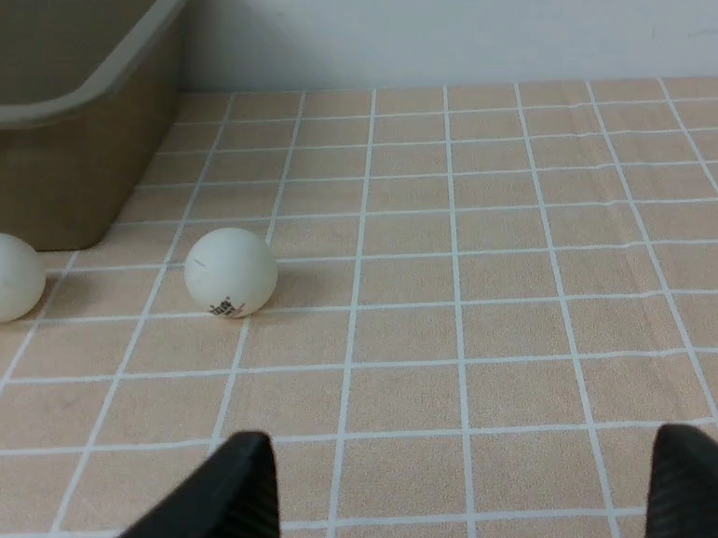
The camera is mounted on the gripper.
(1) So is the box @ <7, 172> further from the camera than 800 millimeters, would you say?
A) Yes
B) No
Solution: B
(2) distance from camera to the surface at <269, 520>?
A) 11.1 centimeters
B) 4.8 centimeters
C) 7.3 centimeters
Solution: A
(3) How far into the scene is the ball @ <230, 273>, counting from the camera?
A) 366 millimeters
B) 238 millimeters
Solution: A
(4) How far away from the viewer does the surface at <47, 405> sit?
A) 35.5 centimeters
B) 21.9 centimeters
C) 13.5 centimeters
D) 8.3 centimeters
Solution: A
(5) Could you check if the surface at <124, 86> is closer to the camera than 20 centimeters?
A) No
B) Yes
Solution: A
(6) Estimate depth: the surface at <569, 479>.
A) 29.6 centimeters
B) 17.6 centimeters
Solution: A
